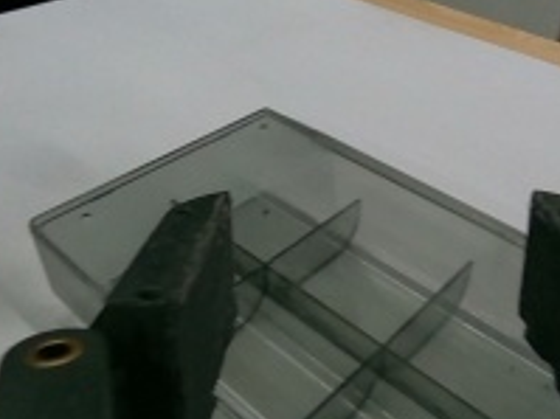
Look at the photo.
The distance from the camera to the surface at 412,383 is 8.1 inches.
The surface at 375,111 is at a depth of 15.4 inches.
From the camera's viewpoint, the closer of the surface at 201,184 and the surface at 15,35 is the surface at 201,184.
